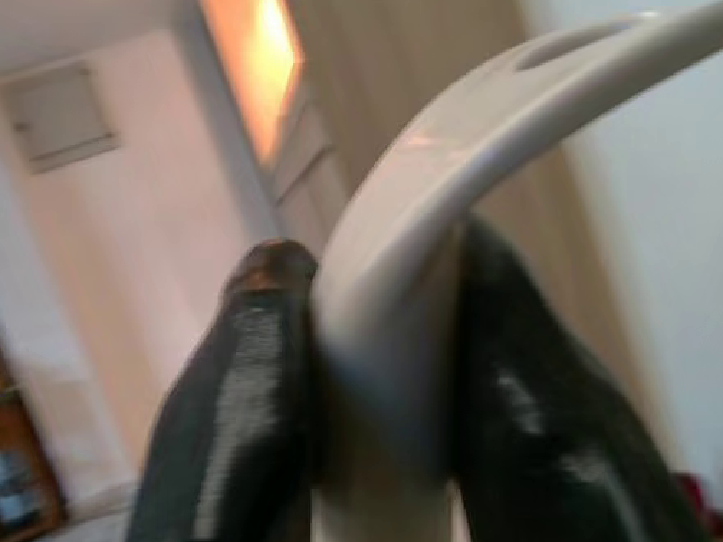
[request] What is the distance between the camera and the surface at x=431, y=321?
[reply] 2.6 in
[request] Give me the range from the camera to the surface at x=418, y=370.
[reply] 2.7 in
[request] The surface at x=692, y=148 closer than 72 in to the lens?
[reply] Yes
